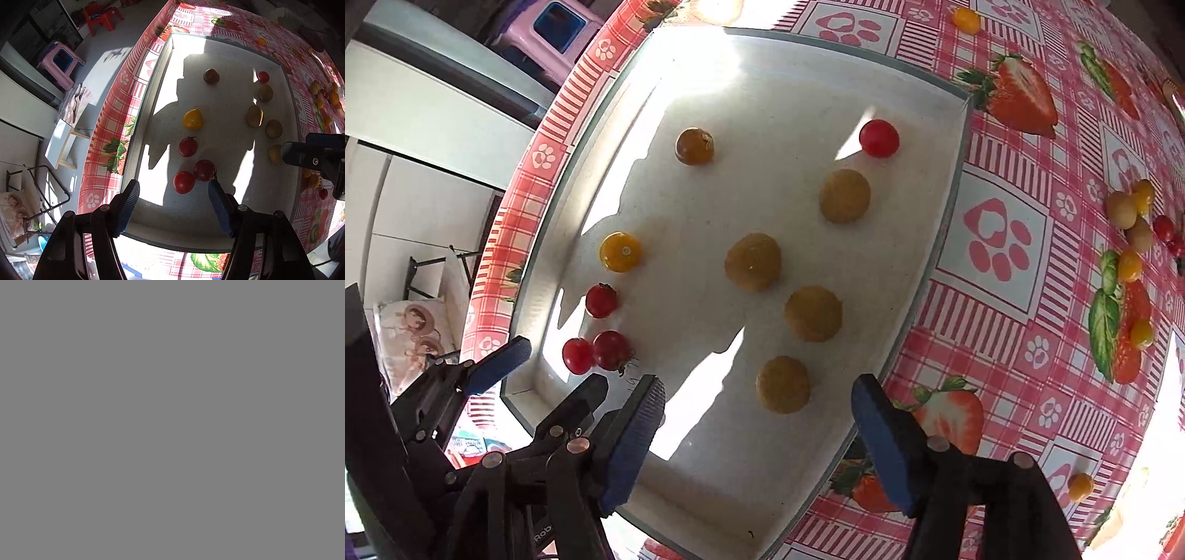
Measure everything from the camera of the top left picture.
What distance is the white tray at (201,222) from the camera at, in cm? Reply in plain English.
The range from the camera to the white tray at (201,222) is 13.5 cm.
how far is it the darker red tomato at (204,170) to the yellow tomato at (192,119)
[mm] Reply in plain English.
The real-world distance between the darker red tomato at (204,170) and the yellow tomato at (192,119) is approximately 54 mm.
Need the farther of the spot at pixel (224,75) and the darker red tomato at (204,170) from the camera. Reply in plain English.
Measured from the camera, the farther of the spot at pixel (224,75) and the darker red tomato at (204,170) is the spot at pixel (224,75).
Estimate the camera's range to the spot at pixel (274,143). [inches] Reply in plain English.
The spot at pixel (274,143) lies at roughly 5.9 in from the camera.
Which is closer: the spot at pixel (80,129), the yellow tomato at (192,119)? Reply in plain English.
Of the two, the spot at pixel (80,129) and the yellow tomato at (192,119), the one nearest the camera is the yellow tomato at (192,119).
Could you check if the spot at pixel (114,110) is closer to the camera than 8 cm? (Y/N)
N
